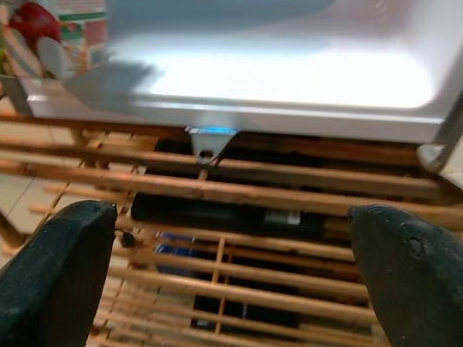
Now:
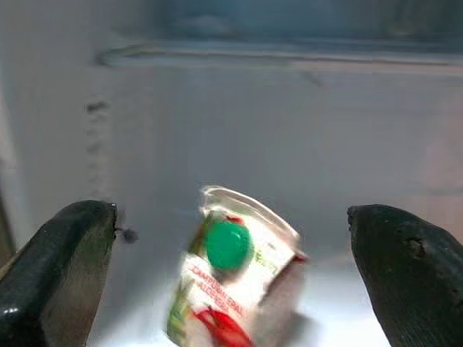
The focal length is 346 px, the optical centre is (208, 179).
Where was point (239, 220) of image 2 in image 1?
out of view
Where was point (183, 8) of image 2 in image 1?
out of view
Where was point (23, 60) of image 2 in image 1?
out of view
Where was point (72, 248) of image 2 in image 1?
on the gripper
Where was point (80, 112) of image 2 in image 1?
out of view
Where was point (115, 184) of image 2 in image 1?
out of view
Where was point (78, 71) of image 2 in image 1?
out of view
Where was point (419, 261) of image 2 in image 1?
on the gripper
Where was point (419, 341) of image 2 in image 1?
on the gripper
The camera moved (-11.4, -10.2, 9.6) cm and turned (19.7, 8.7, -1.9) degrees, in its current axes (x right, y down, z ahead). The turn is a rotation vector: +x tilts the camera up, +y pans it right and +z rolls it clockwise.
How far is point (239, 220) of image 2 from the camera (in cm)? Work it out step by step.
Match in image 1: out of view, so can't triangulate
Estimated depth: about 20.1 cm
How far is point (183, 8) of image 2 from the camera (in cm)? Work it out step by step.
Match in image 1: out of view, so can't triangulate
Estimated depth: about 42.0 cm
